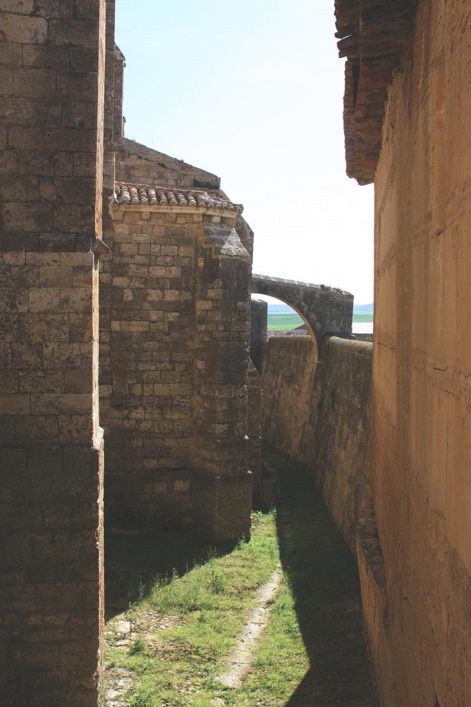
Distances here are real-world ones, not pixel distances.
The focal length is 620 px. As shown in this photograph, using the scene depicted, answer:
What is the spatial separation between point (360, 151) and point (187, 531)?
286 inches

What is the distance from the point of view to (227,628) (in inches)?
305

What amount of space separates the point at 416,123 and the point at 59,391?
3567 mm

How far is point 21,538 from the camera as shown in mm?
5477

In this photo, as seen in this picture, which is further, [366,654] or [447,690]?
[366,654]

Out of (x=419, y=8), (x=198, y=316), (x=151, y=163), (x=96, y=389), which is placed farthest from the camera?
(x=151, y=163)

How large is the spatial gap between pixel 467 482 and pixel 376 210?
532 centimetres

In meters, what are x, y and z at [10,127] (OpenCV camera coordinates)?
(-1.91, -1.92, 5.30)

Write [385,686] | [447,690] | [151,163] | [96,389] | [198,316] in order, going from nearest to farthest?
[447,690] < [385,686] < [96,389] < [198,316] < [151,163]

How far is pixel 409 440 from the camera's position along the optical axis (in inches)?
154

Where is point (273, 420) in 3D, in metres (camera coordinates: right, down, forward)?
(1.28, 2.25, 21.03)

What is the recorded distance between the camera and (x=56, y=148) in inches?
211

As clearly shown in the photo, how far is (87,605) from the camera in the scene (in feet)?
18.1

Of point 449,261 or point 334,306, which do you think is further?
point 334,306

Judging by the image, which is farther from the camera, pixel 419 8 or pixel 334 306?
pixel 334 306

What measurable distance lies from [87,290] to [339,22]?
290 centimetres

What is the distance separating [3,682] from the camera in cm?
539

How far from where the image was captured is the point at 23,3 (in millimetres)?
5277

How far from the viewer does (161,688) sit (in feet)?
20.9

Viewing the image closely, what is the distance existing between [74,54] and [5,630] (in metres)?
5.01

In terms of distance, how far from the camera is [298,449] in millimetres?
17734

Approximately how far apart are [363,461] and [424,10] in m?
8.02

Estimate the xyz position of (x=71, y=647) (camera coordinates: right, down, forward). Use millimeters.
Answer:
(-1440, 2580, 5465)
